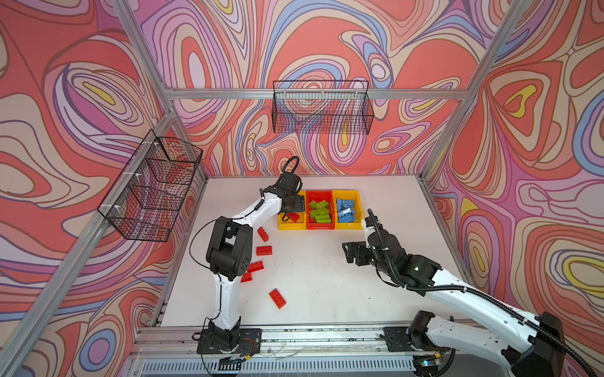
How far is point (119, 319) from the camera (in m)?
0.687
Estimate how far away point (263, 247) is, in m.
0.953
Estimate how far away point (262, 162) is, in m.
1.225
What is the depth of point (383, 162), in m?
1.232
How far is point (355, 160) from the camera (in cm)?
122.8
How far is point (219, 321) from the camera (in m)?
0.622
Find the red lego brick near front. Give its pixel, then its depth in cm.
(280, 302), 81.3 cm
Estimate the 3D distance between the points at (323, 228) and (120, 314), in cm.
74.2
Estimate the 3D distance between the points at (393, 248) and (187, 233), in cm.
91.8
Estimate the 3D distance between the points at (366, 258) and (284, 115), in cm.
71.1
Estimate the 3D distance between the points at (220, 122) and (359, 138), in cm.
65.7
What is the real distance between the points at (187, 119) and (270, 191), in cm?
61.0
